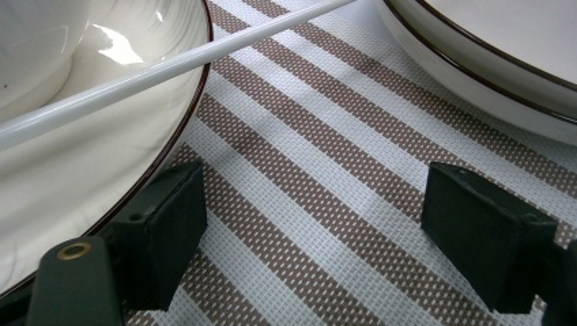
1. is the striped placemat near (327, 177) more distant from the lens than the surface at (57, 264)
Yep
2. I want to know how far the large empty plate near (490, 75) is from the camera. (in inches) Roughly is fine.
It's about 4 inches away.
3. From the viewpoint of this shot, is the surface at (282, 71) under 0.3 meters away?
Yep
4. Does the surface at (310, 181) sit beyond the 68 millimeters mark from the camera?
Yep
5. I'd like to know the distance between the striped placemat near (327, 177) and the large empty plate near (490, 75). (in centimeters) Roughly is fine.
I'd say 6 centimeters.
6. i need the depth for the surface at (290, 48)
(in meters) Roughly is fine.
Close to 0.14 meters.
